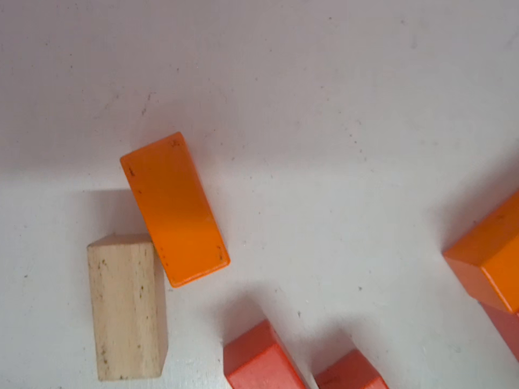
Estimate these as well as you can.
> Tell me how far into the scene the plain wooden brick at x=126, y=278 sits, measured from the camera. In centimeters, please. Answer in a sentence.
The z-distance from the camera to the plain wooden brick at x=126, y=278 is 15.9 centimeters.
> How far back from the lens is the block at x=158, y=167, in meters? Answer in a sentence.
Measured from the camera, the block at x=158, y=167 is 0.155 meters away.
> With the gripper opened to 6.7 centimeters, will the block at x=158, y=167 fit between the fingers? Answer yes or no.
Yes.
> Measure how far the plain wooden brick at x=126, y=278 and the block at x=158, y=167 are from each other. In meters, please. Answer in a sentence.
The 3D distance between the plain wooden brick at x=126, y=278 and the block at x=158, y=167 comes to 0.047 meters.
